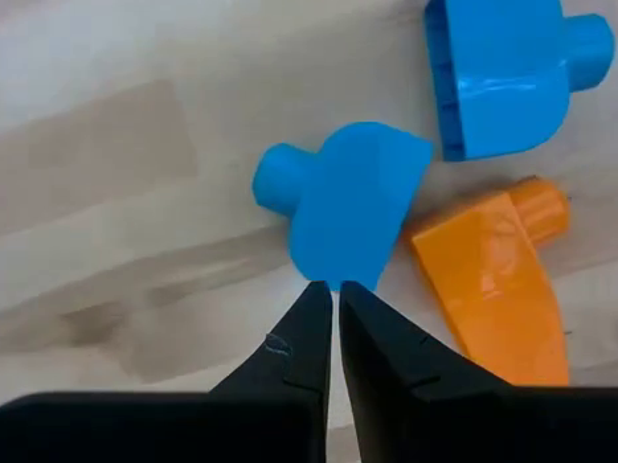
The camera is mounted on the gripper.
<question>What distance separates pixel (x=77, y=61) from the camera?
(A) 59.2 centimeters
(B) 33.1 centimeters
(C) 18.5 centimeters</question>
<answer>(C)</answer>
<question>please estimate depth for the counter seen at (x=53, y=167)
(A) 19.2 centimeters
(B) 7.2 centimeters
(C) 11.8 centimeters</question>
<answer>(A)</answer>
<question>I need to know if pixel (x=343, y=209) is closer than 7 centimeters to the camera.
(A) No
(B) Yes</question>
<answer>(A)</answer>
